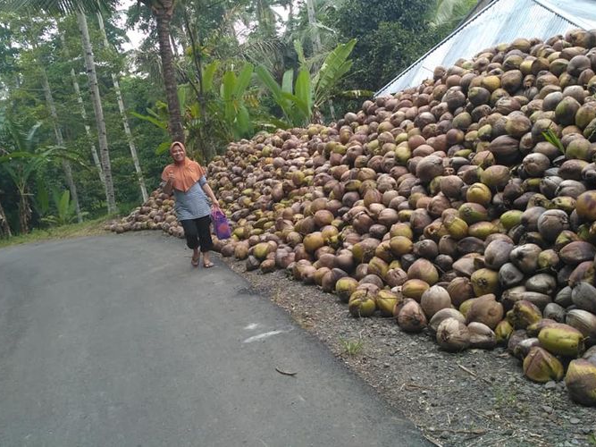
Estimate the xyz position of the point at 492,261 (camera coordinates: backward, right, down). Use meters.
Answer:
(-3.11, 1.22, 0.24)

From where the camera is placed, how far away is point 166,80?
371 inches

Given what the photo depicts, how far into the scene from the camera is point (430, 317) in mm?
3198

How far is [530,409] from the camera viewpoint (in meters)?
2.27

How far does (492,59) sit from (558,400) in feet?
13.0

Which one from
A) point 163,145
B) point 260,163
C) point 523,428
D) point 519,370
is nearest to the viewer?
point 523,428

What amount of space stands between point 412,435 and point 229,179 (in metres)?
6.48

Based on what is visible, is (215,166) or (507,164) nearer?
(507,164)

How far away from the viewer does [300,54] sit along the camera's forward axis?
1189 centimetres

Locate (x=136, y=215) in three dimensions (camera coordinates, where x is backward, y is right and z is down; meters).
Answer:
(-10.01, -3.26, -0.17)

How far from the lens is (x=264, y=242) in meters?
5.49

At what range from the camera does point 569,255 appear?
109 inches

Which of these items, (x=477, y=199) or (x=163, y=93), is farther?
(x=163, y=93)

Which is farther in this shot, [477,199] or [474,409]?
[477,199]

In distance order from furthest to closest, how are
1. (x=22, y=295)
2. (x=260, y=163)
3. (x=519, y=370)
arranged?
(x=260, y=163) > (x=22, y=295) > (x=519, y=370)

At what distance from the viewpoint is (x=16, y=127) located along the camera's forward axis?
44.6 ft

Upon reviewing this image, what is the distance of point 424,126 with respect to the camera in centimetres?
496

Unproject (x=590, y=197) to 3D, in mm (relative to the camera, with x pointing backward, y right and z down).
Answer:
(-2859, 1682, -152)

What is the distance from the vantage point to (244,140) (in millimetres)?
9132

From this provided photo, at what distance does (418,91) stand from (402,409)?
14.5 ft

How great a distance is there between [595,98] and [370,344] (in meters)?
2.44

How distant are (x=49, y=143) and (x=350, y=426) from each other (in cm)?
2049

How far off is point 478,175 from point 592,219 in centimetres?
104
